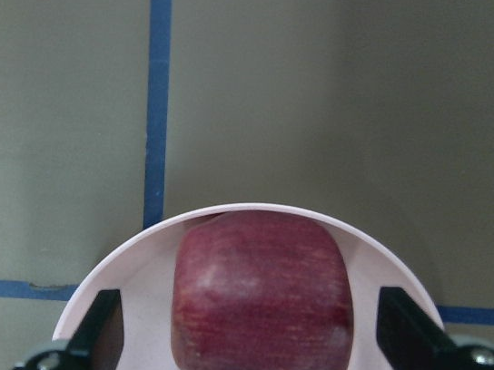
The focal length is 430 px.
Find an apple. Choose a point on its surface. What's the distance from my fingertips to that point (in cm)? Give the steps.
Where the fingertips would meet: at (248, 299), depth: about 15.9 cm
Apple: at (261, 330), depth: about 14.2 cm
Ahead = object depth - fingertip depth = 14.2 - 15.9 = -1.7 cm
Right of the fingertips: about 0.3 cm
Down from the fingertips: about 0.6 cm
Straight-line distance = sqrt(ahead^2 + right^2 + down^2) = sqrt((-1.7)^2 + 0.3^2 + 0.6^2) = 1.8 cm
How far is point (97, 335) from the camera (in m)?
0.117
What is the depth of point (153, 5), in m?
0.194
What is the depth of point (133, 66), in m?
0.200
